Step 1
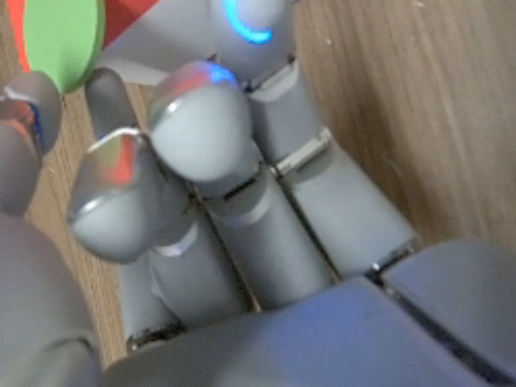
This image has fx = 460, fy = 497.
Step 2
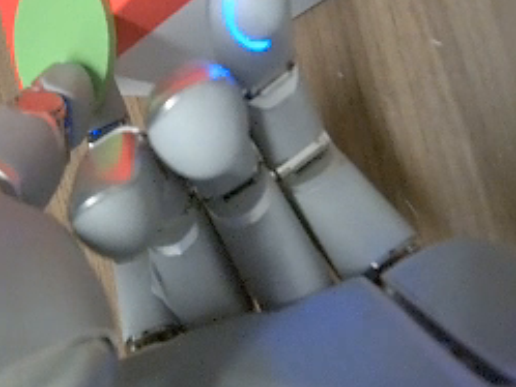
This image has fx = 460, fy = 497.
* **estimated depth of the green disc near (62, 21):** 123 millimeters.
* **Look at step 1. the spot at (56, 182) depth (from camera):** 293 millimeters.
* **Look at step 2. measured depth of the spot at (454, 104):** 164 millimeters.
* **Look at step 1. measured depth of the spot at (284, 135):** 97 millimeters.
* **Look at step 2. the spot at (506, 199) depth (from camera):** 160 millimeters.
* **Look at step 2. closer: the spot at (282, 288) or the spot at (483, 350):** The spot at (483, 350).
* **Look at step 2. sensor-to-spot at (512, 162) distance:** 159 millimeters.
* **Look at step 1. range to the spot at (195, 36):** 185 millimeters.
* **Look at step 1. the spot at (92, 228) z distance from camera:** 71 millimeters.
